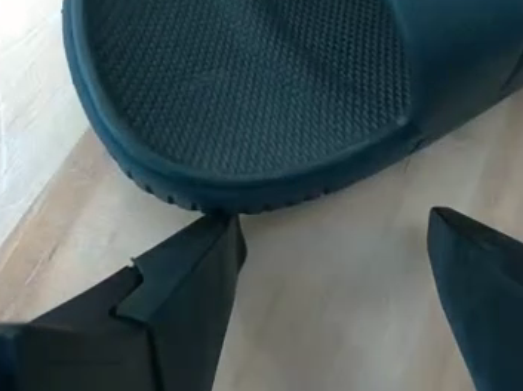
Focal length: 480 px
<question>Forward gap along the tool axis between gripper tips and the black slide @ <310, 12>?</question>
<answer>1.1 inches</answer>
<question>sideways move needed to align with the black slide @ <310, 12>?</question>
<answer>0.2 inches left</answer>
<question>Estimate the vertical offset, in the end effector's frame, from the end-effector axis to the black slide @ <310, 12>.</question>
<answer>1.8 inches up</answer>
